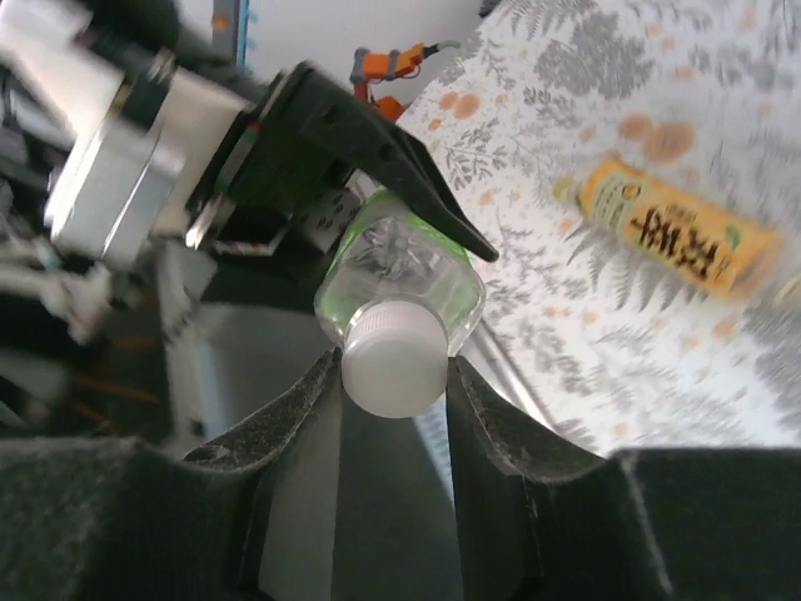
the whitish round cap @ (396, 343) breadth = 3.0 cm.
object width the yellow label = 5.9 cm.
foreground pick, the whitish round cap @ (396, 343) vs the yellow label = The whitish round cap.
